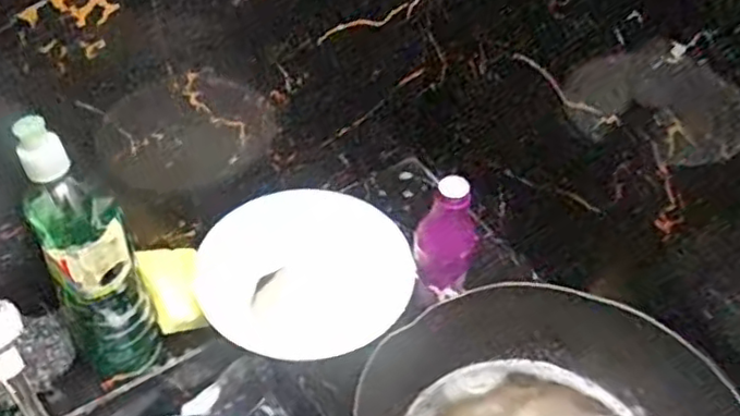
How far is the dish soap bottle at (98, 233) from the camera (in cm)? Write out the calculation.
Opposite edges: (31, 114), (136, 376)
Physical size ~ 23.8 cm
Apparent size = sqrt((136 - 31)**2 + (376 - 114)**2) = 282 px
Focal length ~ 690 px
Depth = focal length * physical size / apparent size = 690 * 23.8 / 282 = 58.2 cm
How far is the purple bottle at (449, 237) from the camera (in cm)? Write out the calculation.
Opposite edges: (466, 179), (428, 291)
Physical size ~ 10.6 cm
Apparent size = sqrt((466 - 428)**2 + (291 - 179)**2) = 118 px
Depth = focal length * physical size / apparent size = 690 * 10.6 / 118 = 62.0 cm
